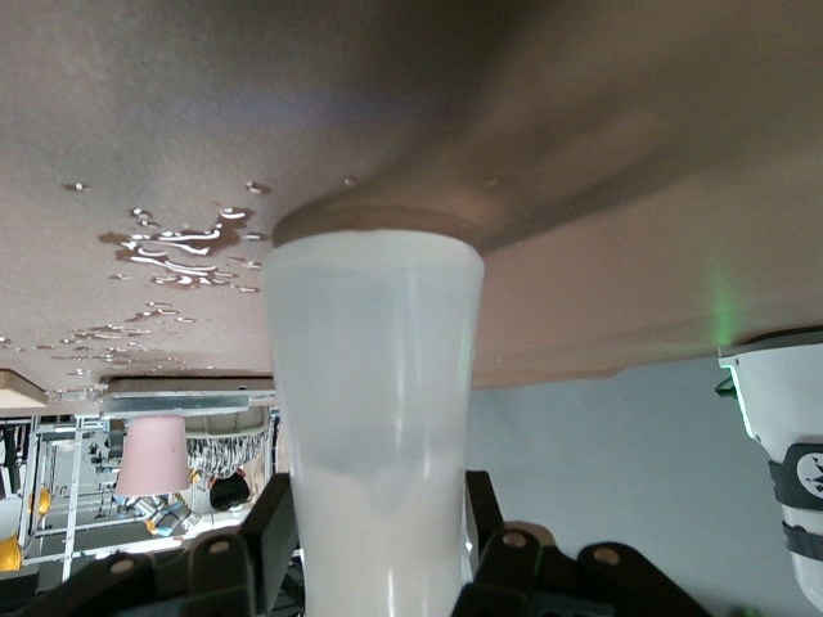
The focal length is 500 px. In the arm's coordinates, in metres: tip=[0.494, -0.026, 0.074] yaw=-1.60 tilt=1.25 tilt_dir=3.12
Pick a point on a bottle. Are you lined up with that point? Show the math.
Bottle: pixel (372, 426)
Where the gripper would land, going straight down: (376, 265)
Offset right in the image: about 0.001 m
Offset up in the image: about 0.043 m, after correcting for the viewing angle (in raw pixels, the point is below the landing spot)
Image right, in the arm's axes = (cos(yaw), sin(yaw)) = (cos(-1.60), sin(-1.60)) = (-0.029, -1.000)
Image up, in the arm's axes = (-sin(yaw), cos(yaw)) = (1.000, -0.029)
Move = offset right * image right + offset up * image up = 0.001 * (-0.029, -1.000) + 0.043 * (1.000, -0.029) = (0.043, -0.002) m
Goal = tip + move = (0.494, -0.026) + (0.043, -0.002) = (0.537, -0.028) m
Distance to move = sqrt(0.043^2 + (-0.002)^2) = 0.043 m
Lined up (within 0.02 m)? 0.043 >= 0.02, so no
